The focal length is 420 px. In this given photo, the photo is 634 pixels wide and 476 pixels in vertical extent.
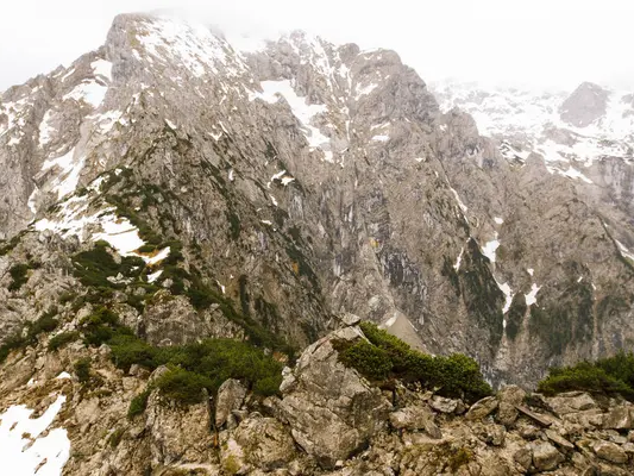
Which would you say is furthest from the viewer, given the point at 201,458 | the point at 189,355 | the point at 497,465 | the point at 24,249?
the point at 24,249

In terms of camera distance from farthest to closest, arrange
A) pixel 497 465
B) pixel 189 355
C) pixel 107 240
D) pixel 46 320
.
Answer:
pixel 107 240
pixel 46 320
pixel 189 355
pixel 497 465

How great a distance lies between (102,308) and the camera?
32.5 m

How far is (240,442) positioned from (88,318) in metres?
19.3

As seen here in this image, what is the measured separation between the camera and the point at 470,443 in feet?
49.1

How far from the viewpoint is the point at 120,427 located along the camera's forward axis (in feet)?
63.5

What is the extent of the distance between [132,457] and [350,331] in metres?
10.7

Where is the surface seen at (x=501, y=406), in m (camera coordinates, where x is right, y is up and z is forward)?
(6.97, -6.38, 15.97)

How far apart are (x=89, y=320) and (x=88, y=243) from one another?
36510mm

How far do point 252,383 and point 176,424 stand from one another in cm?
371

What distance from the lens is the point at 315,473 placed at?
15.4m

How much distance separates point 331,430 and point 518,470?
21.1ft

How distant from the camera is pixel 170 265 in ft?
183

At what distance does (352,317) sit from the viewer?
67.9 ft

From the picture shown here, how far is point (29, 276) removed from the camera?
37.4 m

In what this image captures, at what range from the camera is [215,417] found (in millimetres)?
18299

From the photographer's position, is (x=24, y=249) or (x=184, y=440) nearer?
(x=184, y=440)

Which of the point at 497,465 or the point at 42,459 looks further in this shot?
the point at 42,459

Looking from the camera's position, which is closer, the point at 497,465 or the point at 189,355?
the point at 497,465

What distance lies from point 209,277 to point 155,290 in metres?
26.4

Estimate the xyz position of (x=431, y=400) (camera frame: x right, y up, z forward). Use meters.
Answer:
(4.67, -6.65, 17.27)

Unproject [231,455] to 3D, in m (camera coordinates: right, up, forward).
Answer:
(-3.33, -8.44, 16.38)

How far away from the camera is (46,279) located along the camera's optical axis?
36993 millimetres
